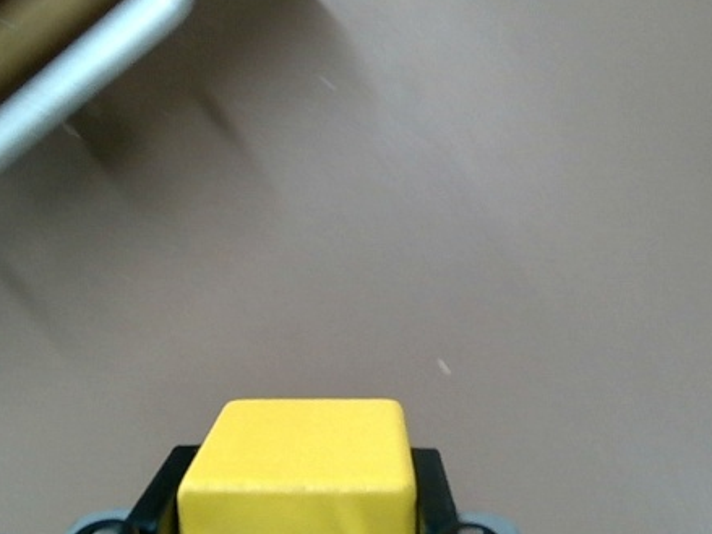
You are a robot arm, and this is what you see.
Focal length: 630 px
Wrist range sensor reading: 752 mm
<question>Could you check if the block at 297,528 is closer to the camera than 64 millimeters? Reply YES or NO.</question>
<answer>NO</answer>
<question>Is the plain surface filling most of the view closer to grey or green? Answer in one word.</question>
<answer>Grey</answer>
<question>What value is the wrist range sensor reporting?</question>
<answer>752 mm</answer>
<question>Give the depth of pixel 93,307 relative to the camera.</question>
<answer>about 400 millimeters</answer>
<question>Estimate the distance between the camera and the spot at 39,107.</question>
<answer>about 240 millimeters</answer>
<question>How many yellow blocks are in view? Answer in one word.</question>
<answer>One</answer>
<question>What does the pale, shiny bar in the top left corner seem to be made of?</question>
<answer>Metal or smooth plastic</answer>
